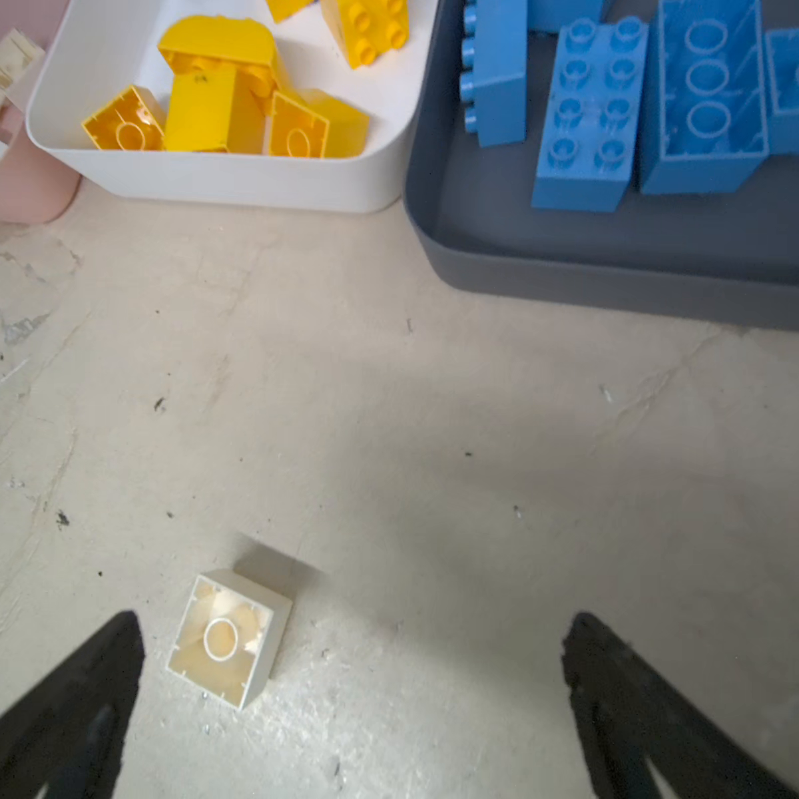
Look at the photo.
Question: Benchmarked against the white tray near (106, 56), is the small white lego cube near (236, 614) farther or closer from the viewer's standpoint?
Answer: closer

Question: would moving the gripper left put more distance between it and the small white lego cube near (236, 614)? Reply YES or NO.
Answer: NO

Question: camera fixed. does the white tray near (106, 56) move left or right to get centred horizontally?
Answer: right

Question: For the small white lego cube near (236, 614) to reach the white tray near (106, 56), which vertical direction in the image does it need to move?
Answer: up

